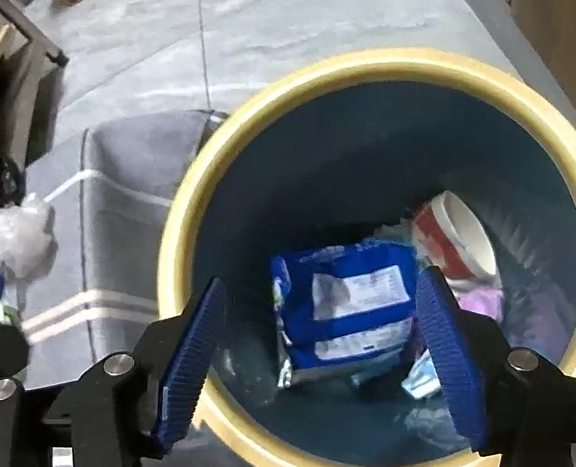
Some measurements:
- Quick one: depth of the surface at (x=159, y=18)? (Unit: centimeters) Leave out the unit.
= 80.1
- If you measured from the camera, would the surface at (x=419, y=143) or the surface at (x=434, y=388) be closer?
= surface at (x=419, y=143)
- What's the distance between the surface at (x=159, y=18) and the surface at (x=396, y=12)? (Unit: centimeters) Leave out the unit.
= 51.9
- Check the photo: how much farther is the surface at (x=508, y=19) than the surface at (x=44, y=211)? (Unit: centimeters) Leave out the unit.
= 6.2
- The surface at (x=396, y=12) or the surface at (x=46, y=320), which one's closer?
= surface at (x=46, y=320)
- What is the true 3D distance from the surface at (x=508, y=19) to the surface at (x=44, y=211)? (Unit: centimeters) Leave out the unit.
= 55.7
- How far off is the surface at (x=434, y=388) from the surface at (x=419, y=143)? (Unit: centimeters) Leave out the unit.
= 23.3
